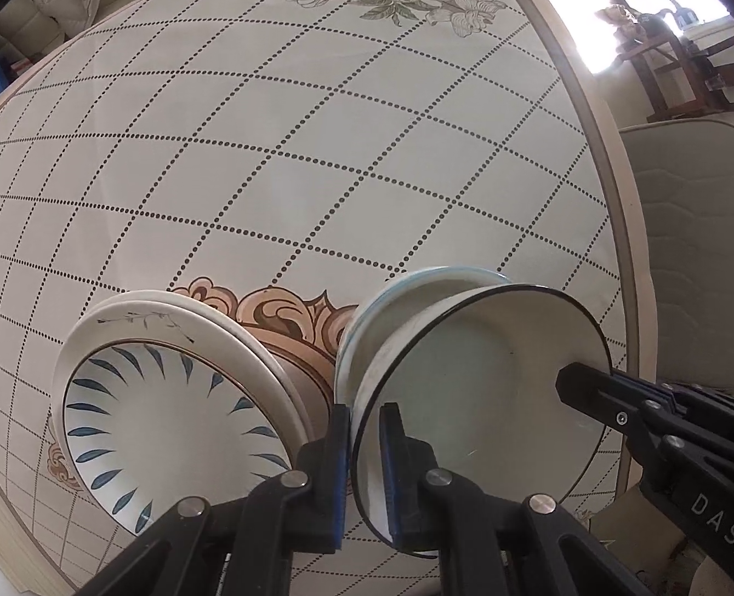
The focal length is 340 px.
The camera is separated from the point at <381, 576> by 244 millimetres.
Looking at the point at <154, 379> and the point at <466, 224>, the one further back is the point at <466, 224>.
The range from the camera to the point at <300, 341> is 214 millimetres.
